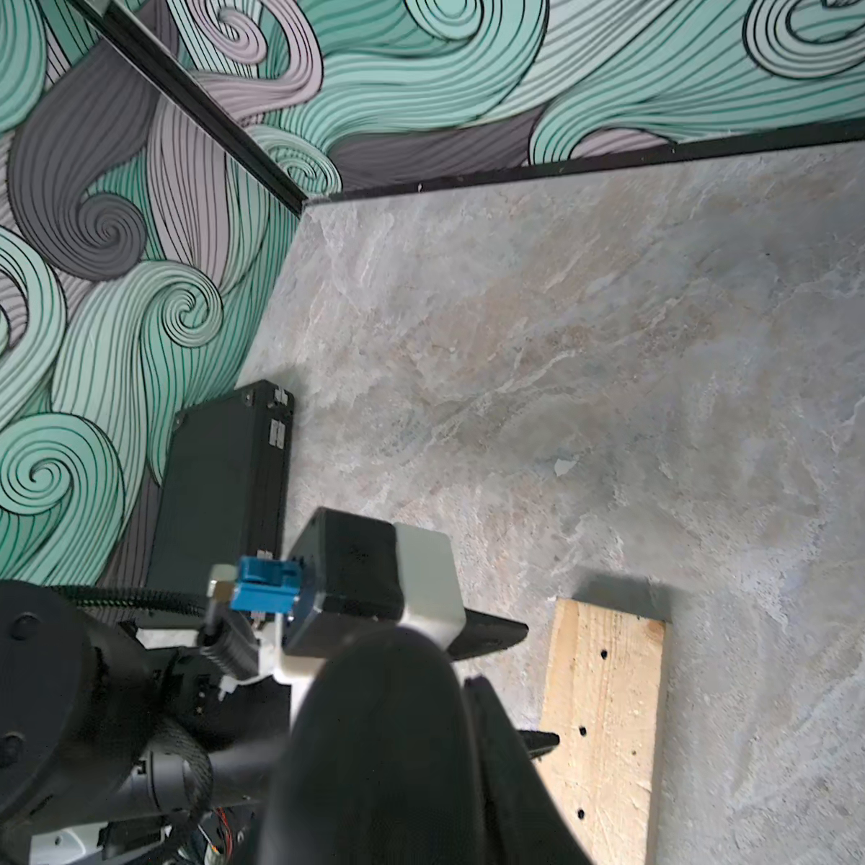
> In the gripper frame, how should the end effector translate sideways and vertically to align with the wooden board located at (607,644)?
Right by 6.1 inches; down by 8.1 inches.
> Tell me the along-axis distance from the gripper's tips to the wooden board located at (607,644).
7.6 inches.
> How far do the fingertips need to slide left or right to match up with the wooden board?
Right by 6.1 inches.
